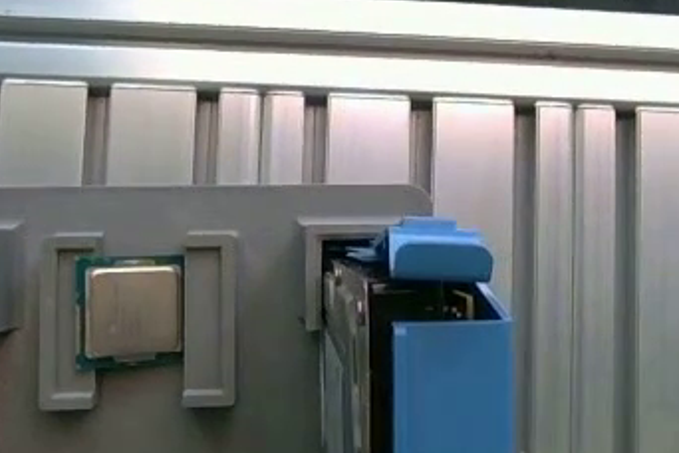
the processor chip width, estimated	3.3 cm
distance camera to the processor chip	26.3 cm
